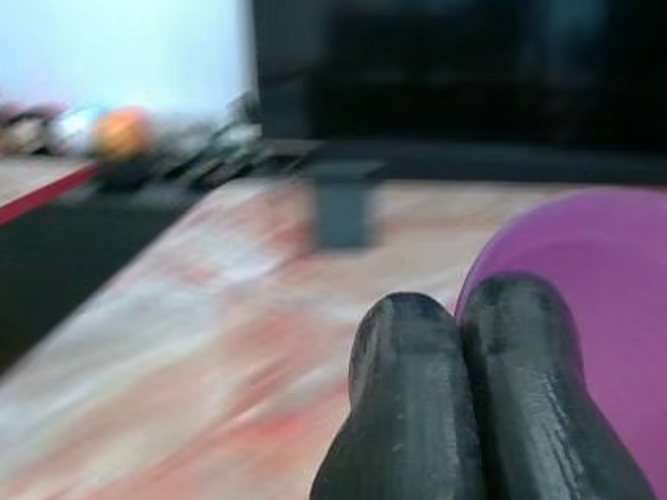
Question: Camera-to-point at (506, 427) range? Answer in a sentence.
Answer: From where the picture was taken, the point at (506, 427) is about 6.6 cm away.

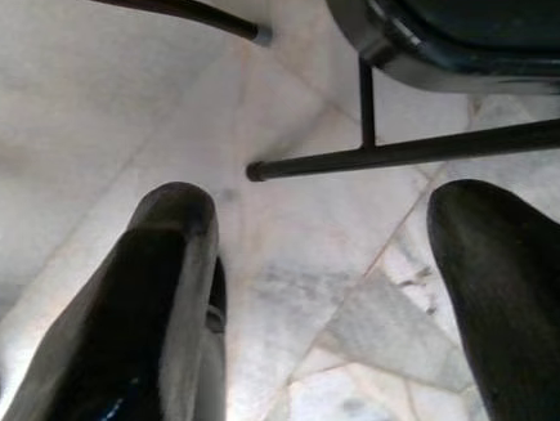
Question: Camera-to-point at (119, 108) range? Answer in a sentence.
Answer: From where the picture was taken, the point at (119, 108) is about 60.5 cm away.

